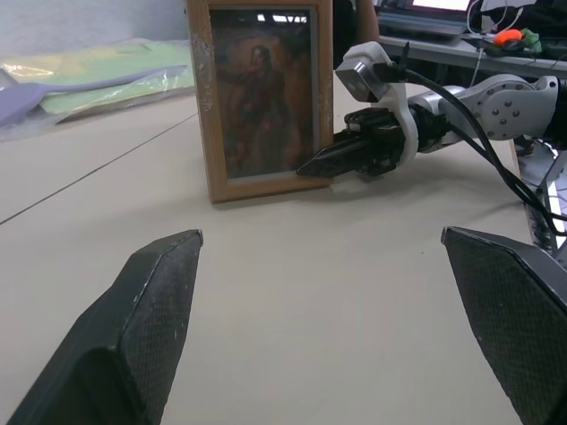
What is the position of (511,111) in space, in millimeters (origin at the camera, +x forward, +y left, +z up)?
(317, -207, 92)

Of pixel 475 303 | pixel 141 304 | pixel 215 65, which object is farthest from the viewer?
pixel 215 65

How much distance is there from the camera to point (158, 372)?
0.07 meters

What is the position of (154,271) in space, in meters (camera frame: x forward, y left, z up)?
(0.070, 0.025, -0.012)

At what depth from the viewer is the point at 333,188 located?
336 mm

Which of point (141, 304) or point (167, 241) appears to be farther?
point (167, 241)

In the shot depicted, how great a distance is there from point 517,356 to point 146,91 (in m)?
0.53

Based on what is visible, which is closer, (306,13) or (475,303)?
(475,303)

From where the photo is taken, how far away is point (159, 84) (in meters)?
0.52

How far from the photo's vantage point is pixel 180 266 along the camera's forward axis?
8.4cm

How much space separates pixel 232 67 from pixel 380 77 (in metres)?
0.12

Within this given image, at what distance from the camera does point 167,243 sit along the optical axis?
0.08 m

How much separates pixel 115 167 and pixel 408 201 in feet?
0.92

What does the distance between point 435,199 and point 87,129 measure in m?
0.40

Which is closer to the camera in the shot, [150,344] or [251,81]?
[150,344]

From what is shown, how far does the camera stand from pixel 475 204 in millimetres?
331

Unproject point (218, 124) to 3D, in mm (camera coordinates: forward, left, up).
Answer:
(287, 53, 71)

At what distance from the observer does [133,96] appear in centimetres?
48.2

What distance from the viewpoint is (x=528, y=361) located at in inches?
2.61

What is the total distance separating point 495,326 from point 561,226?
299 mm

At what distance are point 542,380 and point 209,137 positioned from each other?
0.869 feet

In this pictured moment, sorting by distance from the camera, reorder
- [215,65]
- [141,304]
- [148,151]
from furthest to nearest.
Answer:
[148,151]
[215,65]
[141,304]

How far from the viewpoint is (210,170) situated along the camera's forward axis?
0.965 ft
